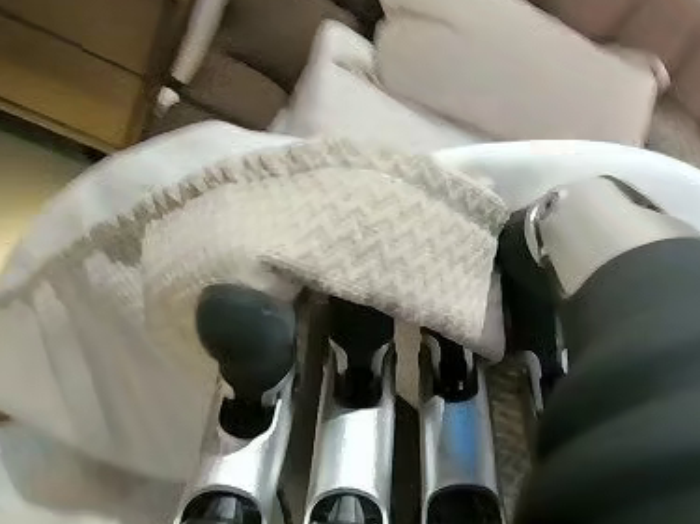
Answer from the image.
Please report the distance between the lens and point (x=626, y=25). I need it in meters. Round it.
From where the picture was taken, point (x=626, y=25) is about 1.16 m away.
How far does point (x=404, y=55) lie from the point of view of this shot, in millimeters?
Point (x=404, y=55) lies at roughly 913 mm from the camera.
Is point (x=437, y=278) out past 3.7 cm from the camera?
yes
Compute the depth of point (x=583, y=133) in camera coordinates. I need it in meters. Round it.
The depth of point (x=583, y=133) is 1.00 m.
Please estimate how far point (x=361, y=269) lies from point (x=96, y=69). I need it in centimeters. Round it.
The real-world distance between point (x=361, y=269) and point (x=96, y=69) is approximately 97 cm.
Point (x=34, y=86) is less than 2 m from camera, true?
yes
